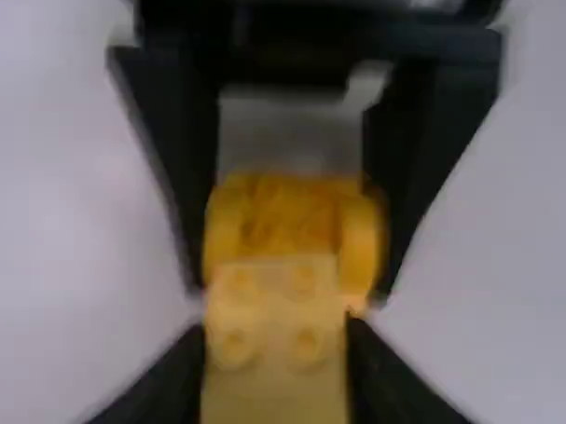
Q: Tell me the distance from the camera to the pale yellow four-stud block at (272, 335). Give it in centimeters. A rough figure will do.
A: Looks like 9 centimetres.
